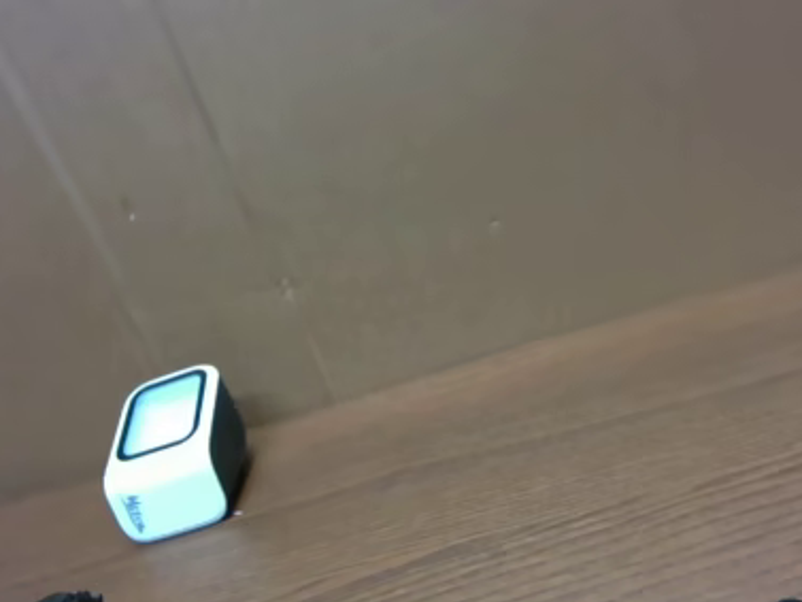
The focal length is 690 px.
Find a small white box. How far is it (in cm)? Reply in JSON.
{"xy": [175, 471], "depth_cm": 50.6}
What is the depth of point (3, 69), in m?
0.541
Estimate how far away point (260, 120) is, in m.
0.552
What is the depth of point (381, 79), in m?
0.537
